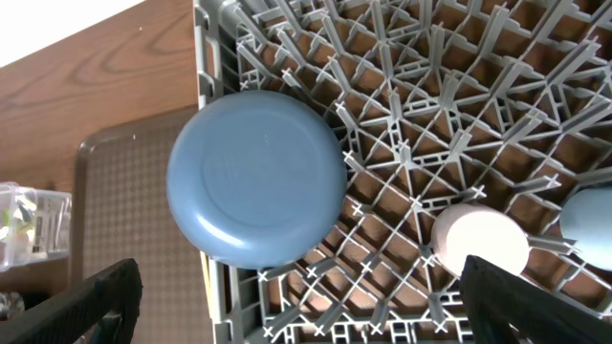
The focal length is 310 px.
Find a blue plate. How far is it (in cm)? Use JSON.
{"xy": [258, 170], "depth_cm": 30.4}
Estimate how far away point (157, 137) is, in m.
0.507
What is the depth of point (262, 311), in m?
0.390
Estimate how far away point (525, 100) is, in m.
0.333
